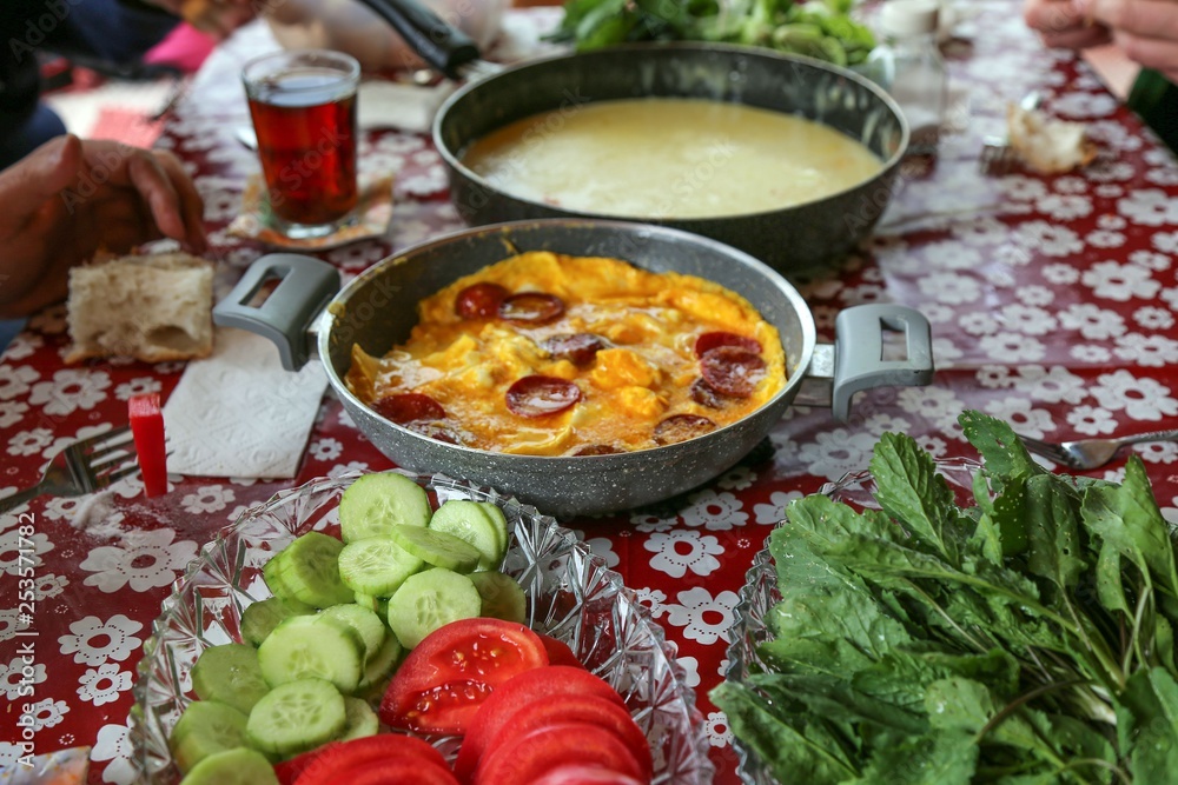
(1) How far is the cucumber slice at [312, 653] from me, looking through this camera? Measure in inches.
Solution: 20.8 in.
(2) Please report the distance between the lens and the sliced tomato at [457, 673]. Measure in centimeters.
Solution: 52.8 cm.
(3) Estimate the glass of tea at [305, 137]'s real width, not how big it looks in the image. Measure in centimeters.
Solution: 5.1 cm.
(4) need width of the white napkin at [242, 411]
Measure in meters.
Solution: 0.080 m.
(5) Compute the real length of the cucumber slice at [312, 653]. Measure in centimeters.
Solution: 3.6 cm.
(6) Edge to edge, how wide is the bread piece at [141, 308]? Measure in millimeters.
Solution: 67 mm.
